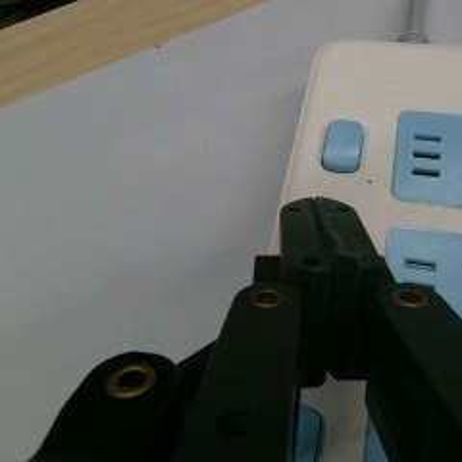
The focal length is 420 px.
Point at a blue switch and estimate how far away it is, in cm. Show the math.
Position in the image: (343, 145)
Opposite edges: (325, 144), (361, 149)
Apparent span = √((361 − 325)² + (149 − 144)²) = 36 px
True span ≈ 1.1 cm
Depth = focal length × true span / apparent span = 420 × 1.1 / 36 = 12.8 cm
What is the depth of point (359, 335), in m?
0.078
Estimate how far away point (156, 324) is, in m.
0.140
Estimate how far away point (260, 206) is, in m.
0.158
